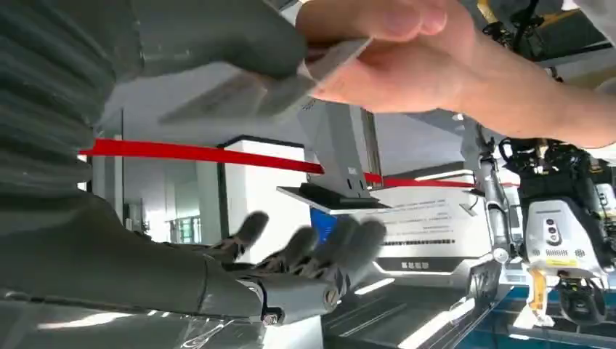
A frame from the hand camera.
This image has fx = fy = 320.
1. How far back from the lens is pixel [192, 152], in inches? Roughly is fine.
About 40 inches
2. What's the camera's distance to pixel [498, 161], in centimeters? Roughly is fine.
About 192 centimeters
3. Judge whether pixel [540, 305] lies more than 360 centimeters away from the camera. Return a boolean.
False
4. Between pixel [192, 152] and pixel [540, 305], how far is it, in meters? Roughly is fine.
About 1.75 meters
